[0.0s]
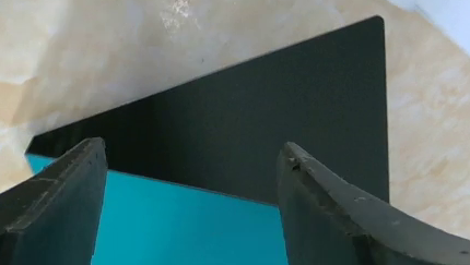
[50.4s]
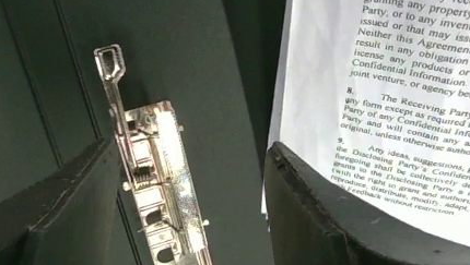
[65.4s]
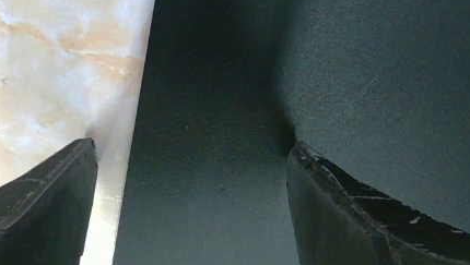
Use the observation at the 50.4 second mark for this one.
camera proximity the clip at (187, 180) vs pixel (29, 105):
pixel (29, 105)
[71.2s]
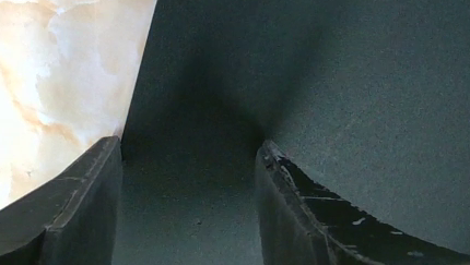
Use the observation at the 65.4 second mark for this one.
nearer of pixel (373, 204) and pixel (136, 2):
pixel (373, 204)
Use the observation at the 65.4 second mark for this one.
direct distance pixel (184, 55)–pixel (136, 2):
0.8 inches
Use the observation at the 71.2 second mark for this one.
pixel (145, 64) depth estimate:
5.6 inches
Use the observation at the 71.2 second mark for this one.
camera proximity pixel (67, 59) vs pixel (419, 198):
pixel (67, 59)
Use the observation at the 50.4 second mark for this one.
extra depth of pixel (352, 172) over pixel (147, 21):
1.3 inches
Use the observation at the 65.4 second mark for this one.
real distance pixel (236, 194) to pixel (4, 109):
3.1 inches
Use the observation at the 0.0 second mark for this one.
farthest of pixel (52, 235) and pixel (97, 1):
pixel (97, 1)
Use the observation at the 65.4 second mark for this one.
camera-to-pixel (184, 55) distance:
5.4 inches
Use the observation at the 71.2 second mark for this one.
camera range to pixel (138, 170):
6.0 inches
